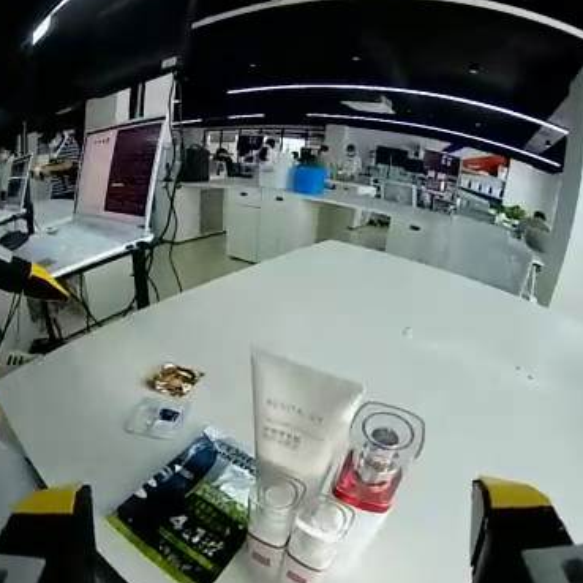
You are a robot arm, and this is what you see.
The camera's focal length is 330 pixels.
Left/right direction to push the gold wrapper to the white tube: right.
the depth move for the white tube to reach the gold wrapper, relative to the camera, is farther
